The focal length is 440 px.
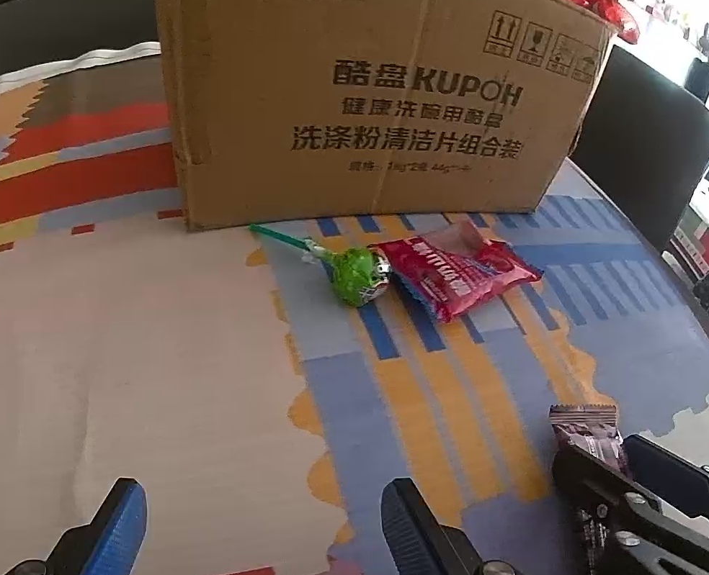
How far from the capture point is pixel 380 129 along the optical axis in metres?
0.205

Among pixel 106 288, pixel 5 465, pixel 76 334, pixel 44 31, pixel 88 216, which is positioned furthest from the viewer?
pixel 44 31

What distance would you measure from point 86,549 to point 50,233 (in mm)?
200

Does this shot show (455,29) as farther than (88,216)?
No

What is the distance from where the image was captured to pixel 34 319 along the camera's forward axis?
163 mm

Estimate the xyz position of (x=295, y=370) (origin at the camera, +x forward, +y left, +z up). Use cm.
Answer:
(17.1, 2.3, -3.2)

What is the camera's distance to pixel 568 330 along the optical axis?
221 millimetres

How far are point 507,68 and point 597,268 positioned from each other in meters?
0.147

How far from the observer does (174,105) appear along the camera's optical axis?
163mm

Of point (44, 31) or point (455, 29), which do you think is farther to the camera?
point (44, 31)

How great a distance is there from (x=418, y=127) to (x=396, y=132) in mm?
11

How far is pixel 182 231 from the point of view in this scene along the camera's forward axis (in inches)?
8.55

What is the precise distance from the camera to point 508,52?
0.187 metres

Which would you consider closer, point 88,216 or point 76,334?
point 76,334

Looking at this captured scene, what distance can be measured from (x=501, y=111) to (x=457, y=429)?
16.2cm

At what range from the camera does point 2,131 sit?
0.298m

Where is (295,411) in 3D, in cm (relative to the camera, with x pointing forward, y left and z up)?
(15.8, 2.1, -4.6)

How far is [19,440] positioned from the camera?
12.4 cm

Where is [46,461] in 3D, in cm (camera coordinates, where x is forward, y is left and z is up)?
(12.1, 11.0, -6.0)

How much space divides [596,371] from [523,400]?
57 millimetres

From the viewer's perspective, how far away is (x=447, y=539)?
8.1cm

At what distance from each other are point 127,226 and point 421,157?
0.526ft

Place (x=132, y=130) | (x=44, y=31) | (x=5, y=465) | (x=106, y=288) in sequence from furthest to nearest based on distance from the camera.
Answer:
(x=44, y=31)
(x=132, y=130)
(x=106, y=288)
(x=5, y=465)
